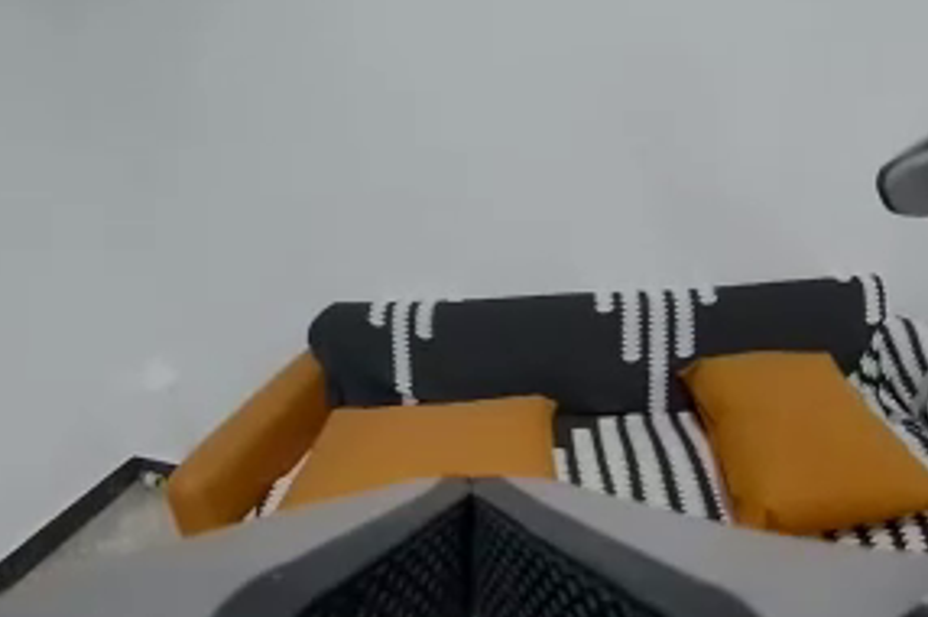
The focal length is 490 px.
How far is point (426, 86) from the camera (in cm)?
116.2
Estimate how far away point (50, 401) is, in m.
1.244
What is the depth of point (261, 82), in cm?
123.5
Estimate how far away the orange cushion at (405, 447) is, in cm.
98.2
